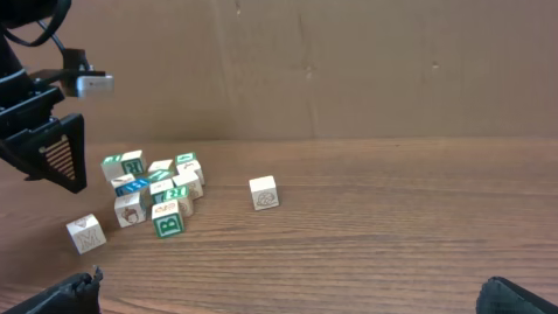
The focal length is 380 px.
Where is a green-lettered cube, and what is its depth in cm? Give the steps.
Position in the image: (165, 214)
Opposite edges: (163, 203), (171, 235)
Size in pixels = sqrt((171 - 163)**2 + (235 - 203)**2) = 33 px
Real size ~ 3.8 cm
Distance from the camera = focal length * real size / size in pixels = 380 * 3.8 / 33 = 43.8 cm
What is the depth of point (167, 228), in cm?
44.2
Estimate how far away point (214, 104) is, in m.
0.68
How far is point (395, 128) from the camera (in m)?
0.61
